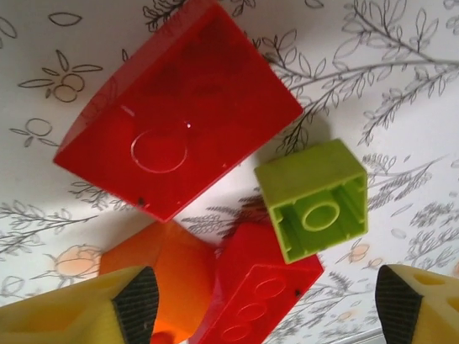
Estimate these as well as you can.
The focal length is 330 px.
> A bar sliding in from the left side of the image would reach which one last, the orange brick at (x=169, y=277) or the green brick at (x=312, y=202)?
The green brick
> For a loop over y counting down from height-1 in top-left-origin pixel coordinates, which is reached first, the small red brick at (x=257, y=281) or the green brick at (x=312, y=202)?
The small red brick
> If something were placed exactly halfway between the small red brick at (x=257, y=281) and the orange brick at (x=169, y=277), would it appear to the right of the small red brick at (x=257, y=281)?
No
